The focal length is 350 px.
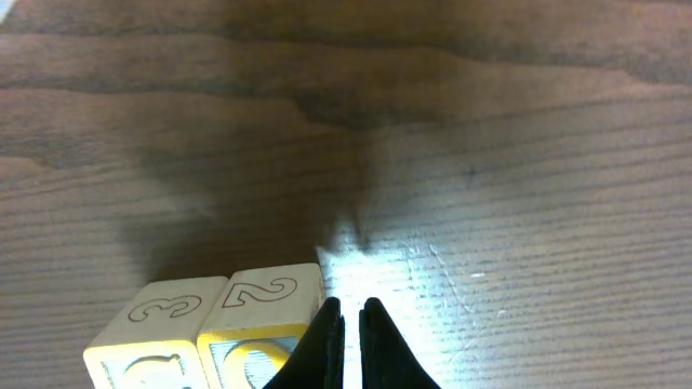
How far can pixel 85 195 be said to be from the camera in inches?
4.22

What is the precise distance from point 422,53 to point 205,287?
3.72 inches

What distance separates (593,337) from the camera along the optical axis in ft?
0.409

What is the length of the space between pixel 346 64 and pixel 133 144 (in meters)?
0.066

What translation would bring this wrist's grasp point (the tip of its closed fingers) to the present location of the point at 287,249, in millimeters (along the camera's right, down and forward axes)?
(-19, -16, 18)

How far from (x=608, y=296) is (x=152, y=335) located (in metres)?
0.144

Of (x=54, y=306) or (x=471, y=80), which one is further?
(x=54, y=306)

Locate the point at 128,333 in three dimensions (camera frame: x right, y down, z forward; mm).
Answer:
(-60, 37, 94)

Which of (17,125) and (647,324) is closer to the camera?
(17,125)

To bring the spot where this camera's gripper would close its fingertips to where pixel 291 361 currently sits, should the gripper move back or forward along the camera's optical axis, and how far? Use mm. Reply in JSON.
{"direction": "back", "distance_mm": 31}

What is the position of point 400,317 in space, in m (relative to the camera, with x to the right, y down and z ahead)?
(0.018, 0.042, 0.121)

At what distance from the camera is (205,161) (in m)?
0.104

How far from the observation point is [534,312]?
121mm

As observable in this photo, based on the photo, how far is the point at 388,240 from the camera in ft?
0.369

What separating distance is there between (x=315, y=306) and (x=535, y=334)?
8.3 cm

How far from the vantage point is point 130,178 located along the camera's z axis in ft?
0.347

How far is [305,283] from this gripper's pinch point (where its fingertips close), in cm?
1.6

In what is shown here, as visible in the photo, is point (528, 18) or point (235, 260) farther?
point (235, 260)

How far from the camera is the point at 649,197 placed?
10.9cm

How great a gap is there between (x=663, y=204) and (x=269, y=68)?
0.127 metres

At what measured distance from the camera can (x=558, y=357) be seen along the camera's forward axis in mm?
127

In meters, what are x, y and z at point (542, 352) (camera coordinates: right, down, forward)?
(0.071, 0.057, 0.127)

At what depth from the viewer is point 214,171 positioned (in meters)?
0.105

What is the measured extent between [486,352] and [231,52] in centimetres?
13.0

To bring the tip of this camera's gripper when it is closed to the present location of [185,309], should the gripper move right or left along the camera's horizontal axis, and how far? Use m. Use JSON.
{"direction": "left", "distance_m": 0.046}
